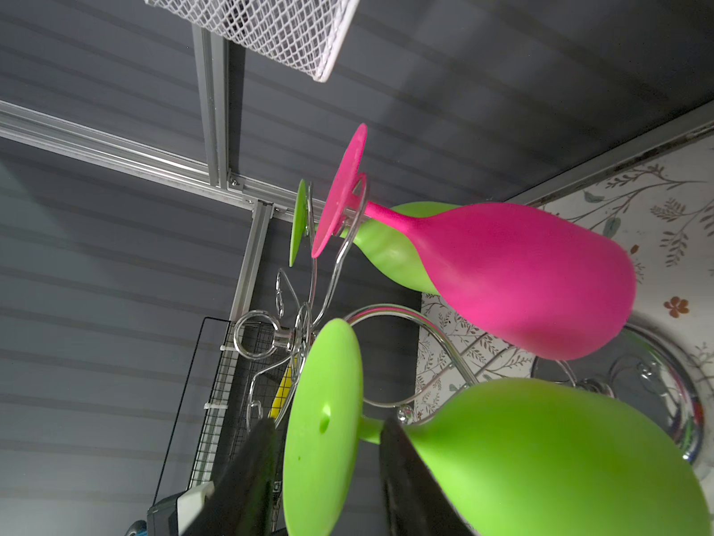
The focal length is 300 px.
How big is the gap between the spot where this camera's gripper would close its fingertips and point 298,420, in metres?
0.06

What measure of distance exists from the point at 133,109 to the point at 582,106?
1.949 ft

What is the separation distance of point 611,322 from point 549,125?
294mm

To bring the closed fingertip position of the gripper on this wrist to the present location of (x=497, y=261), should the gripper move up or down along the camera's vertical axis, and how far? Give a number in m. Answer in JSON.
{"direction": "up", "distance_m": 0.052}

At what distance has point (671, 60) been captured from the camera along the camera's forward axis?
0.29 m

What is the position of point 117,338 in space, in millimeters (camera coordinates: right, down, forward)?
(-406, 112, 470)

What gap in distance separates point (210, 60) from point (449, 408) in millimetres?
373

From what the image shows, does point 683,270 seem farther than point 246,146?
No

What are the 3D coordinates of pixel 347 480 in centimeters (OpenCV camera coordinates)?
(-0.3, 6.0, 9.2)

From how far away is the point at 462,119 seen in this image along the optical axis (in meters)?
0.38

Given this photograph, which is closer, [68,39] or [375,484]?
[68,39]

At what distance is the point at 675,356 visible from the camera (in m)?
0.28

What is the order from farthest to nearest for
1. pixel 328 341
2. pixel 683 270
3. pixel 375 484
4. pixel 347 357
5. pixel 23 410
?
1. pixel 375 484
2. pixel 23 410
3. pixel 683 270
4. pixel 328 341
5. pixel 347 357

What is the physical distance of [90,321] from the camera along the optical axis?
0.46 m

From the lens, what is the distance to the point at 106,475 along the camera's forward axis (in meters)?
0.43

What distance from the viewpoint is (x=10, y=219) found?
43.8 centimetres

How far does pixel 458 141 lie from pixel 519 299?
12.04 inches

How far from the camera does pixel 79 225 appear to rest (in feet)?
1.56

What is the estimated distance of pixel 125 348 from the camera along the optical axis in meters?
0.47

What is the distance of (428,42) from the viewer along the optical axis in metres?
0.29

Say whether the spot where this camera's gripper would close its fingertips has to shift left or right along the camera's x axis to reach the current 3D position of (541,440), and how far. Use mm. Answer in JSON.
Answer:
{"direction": "right", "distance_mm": 71}

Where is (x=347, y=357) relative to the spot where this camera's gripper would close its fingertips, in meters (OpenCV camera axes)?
(0.007, -0.017, 0.020)

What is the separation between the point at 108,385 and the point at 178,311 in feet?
0.48

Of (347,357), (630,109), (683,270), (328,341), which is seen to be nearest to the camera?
(347,357)

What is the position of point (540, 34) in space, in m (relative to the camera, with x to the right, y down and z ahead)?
(0.160, -0.194, 0.280)

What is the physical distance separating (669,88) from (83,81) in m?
0.69
